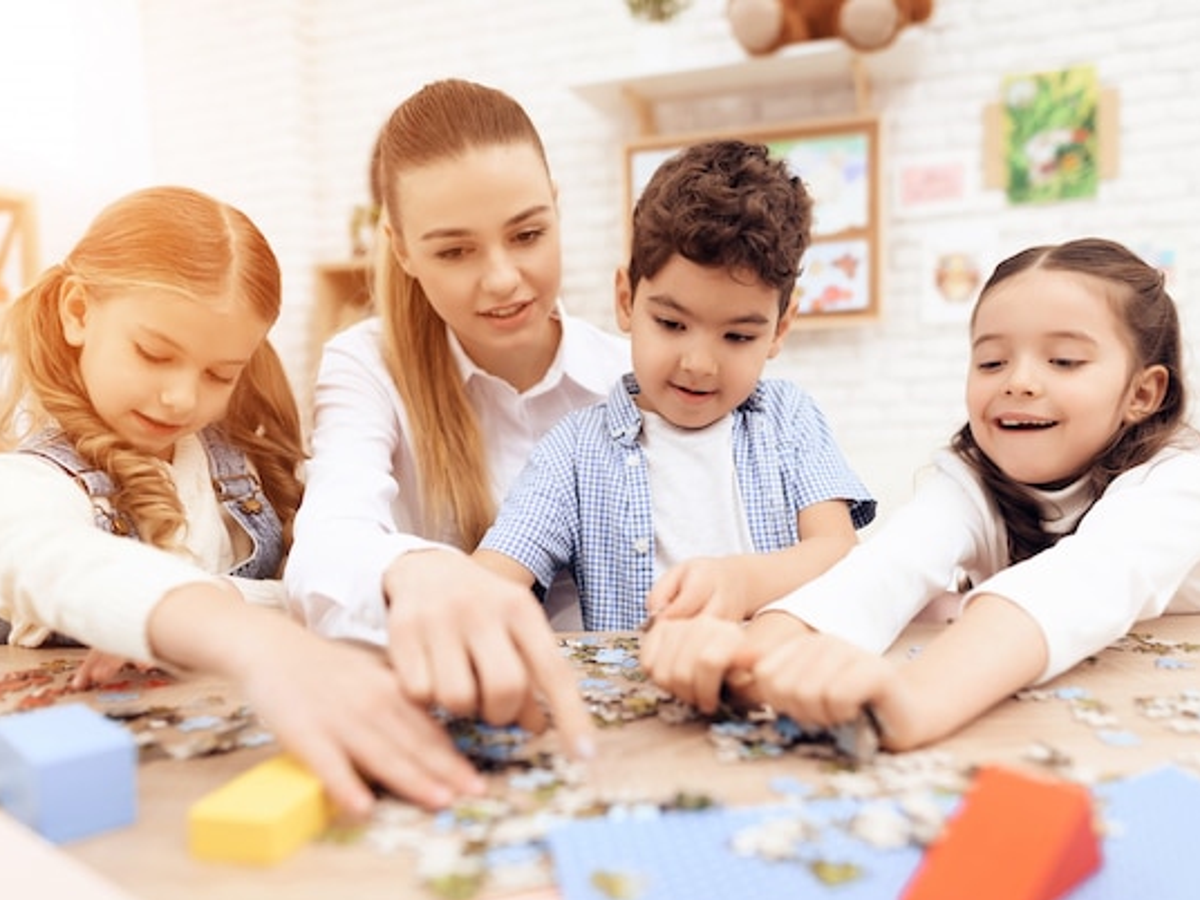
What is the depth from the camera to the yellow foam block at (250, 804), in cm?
52.3
